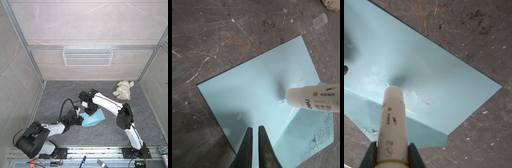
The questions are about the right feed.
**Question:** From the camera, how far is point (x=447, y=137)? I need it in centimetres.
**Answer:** About 23.6 centimetres

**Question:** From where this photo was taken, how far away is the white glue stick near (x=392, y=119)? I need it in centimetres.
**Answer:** About 9.5 centimetres

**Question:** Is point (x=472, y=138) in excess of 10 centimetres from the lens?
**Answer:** Yep

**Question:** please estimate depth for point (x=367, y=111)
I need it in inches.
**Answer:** About 6.5 inches

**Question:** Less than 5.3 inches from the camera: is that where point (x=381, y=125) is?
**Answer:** Yep

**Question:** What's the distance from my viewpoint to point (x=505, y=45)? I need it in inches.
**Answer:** About 6.5 inches

